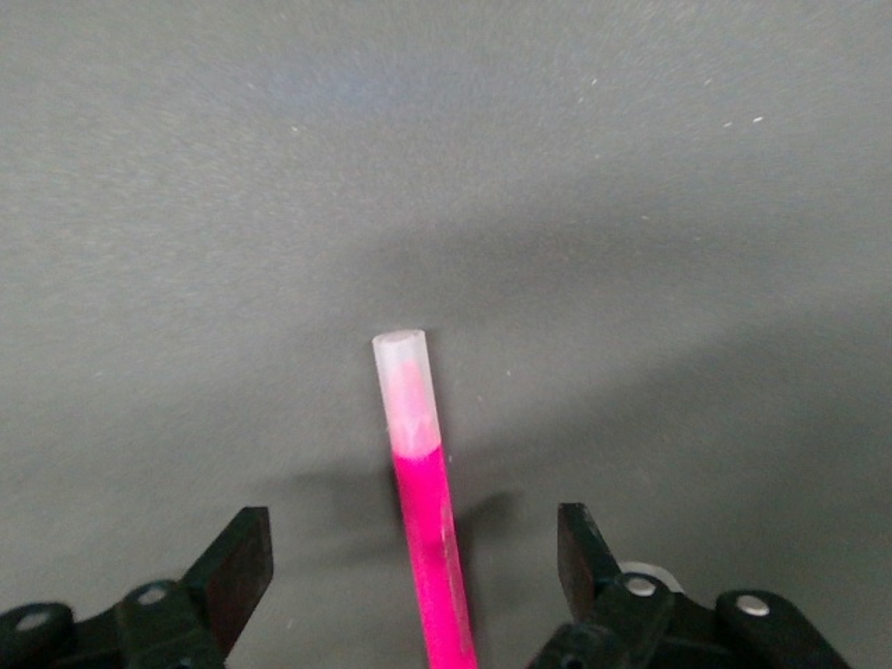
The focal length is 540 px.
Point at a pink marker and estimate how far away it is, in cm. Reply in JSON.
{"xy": [400, 351], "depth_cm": 16.1}
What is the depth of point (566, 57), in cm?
15.1
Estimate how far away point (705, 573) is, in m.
0.191
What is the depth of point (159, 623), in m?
0.098
